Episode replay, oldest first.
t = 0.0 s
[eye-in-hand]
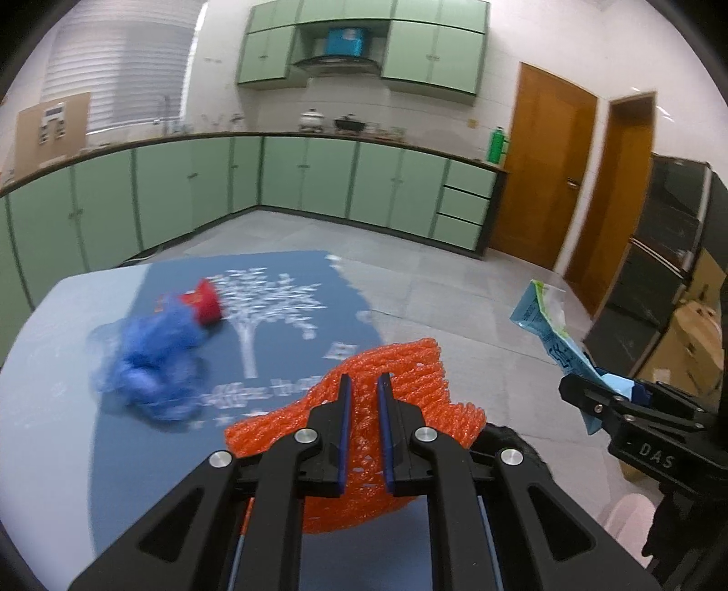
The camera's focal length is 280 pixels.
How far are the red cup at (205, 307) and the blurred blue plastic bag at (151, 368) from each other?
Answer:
Straight line: 9.9 cm.
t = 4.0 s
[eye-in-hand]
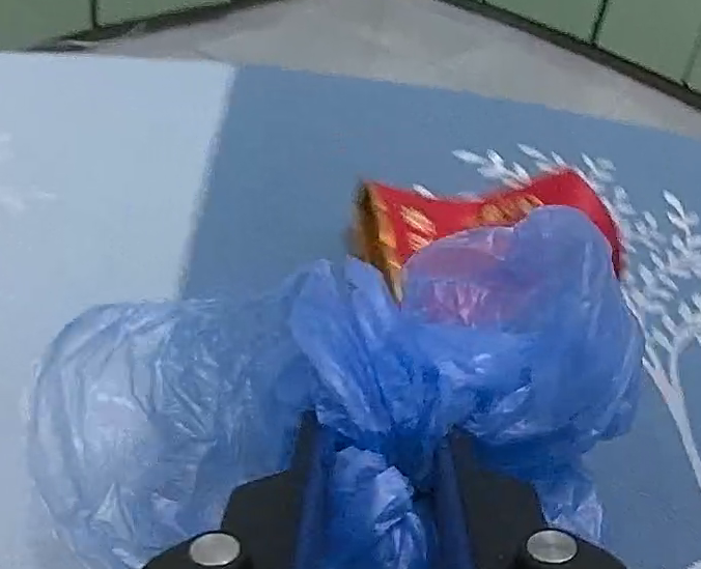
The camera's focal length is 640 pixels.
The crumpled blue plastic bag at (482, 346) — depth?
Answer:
It's 11.9 cm away.
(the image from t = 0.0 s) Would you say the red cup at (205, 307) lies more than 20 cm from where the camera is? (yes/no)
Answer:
yes
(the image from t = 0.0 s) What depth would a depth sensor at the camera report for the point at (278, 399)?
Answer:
It's 22.9 cm away.
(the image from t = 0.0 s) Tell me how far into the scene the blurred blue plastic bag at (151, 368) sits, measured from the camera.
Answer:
Its depth is about 18.0 cm.
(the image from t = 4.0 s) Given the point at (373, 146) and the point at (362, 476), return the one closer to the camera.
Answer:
The point at (362, 476) is nearer the lens.
